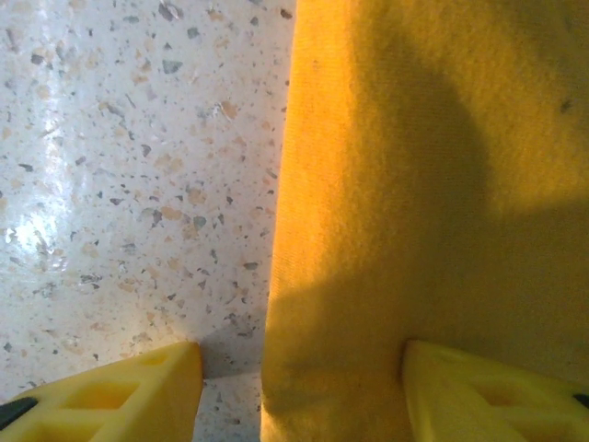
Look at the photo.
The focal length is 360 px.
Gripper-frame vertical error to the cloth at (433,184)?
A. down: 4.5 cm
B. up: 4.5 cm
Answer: B. up: 4.5 cm
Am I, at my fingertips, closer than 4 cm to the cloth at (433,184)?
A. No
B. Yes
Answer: A. No
